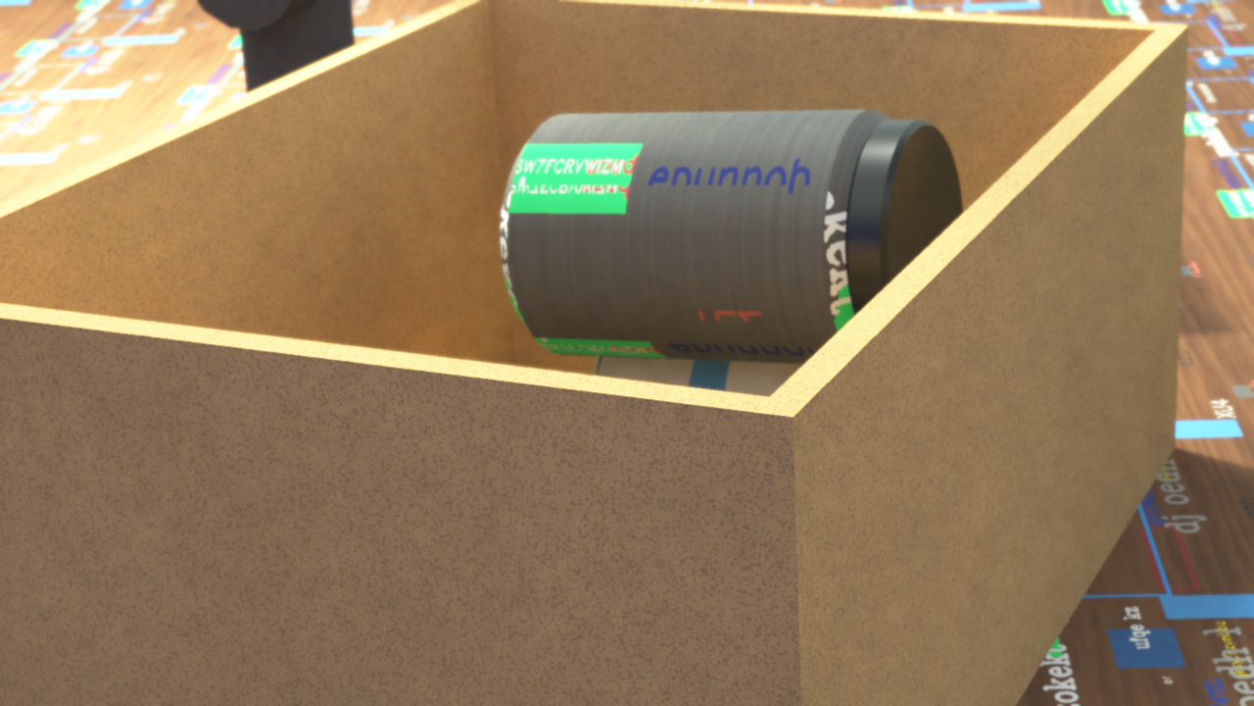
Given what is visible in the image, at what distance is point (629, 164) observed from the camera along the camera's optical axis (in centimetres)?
81.7

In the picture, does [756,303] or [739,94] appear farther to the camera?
[739,94]

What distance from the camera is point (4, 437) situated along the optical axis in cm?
65.2

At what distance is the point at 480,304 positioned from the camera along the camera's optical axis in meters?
1.013

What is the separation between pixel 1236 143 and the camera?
1329 mm

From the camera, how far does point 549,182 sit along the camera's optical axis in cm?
82.8

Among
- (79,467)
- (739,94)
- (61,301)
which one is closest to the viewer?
(79,467)

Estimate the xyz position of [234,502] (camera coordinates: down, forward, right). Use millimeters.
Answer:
(39, 624, -103)

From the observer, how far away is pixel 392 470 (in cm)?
59.8

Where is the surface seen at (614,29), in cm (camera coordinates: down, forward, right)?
(-13.2, 97.0, -0.5)

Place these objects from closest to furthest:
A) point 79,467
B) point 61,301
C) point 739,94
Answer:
point 79,467
point 61,301
point 739,94

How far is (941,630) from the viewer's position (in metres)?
0.669

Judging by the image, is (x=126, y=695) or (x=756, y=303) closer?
(x=126, y=695)

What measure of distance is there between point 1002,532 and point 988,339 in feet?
0.228

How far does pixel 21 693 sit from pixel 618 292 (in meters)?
0.249

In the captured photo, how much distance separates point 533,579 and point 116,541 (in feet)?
0.426

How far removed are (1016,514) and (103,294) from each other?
0.303 meters

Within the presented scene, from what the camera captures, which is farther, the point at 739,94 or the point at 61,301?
the point at 739,94

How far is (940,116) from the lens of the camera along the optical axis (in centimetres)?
92.2

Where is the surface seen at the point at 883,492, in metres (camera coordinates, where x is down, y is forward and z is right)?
(0.036, 0.608, 0.066)

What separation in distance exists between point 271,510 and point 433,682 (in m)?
0.062

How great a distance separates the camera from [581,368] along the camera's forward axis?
1034 millimetres

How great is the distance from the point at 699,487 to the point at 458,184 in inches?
17.52
